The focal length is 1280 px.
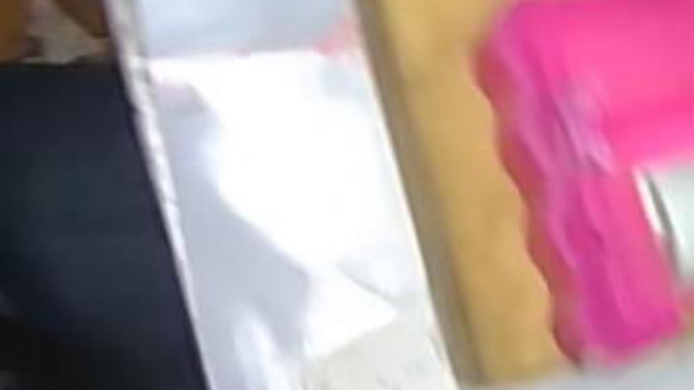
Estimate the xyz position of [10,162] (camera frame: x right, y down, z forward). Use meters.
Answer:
(-0.164, -0.016, 0.626)

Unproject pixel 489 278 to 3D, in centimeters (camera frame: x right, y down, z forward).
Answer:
(4.4, 2.6, 39.4)

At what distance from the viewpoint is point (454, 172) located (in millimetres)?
401

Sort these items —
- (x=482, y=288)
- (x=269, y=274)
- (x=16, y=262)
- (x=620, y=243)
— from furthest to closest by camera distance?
(x=16, y=262)
(x=269, y=274)
(x=482, y=288)
(x=620, y=243)

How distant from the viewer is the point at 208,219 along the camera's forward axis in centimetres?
49.5

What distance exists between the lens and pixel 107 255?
24.63 inches

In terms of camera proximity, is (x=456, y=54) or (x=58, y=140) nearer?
(x=456, y=54)

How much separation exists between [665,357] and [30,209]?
304 mm

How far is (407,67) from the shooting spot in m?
0.406

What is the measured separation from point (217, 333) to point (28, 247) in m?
0.153

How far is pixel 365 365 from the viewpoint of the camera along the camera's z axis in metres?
0.483

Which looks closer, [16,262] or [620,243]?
[620,243]

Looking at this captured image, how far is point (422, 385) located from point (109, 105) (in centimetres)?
25.4

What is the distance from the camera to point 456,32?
0.404 meters

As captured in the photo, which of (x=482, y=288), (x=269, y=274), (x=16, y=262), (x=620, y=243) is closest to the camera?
(x=620, y=243)

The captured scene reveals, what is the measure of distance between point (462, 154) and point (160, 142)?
15.0cm

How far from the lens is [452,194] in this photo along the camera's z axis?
1.317ft

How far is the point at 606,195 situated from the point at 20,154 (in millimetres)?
357

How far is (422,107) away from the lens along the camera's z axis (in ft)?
1.329

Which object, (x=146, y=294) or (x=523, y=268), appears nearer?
(x=523, y=268)

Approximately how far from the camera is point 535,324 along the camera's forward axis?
0.387 m

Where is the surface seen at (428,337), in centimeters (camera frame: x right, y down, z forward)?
(3.1, 5.4, 48.7)
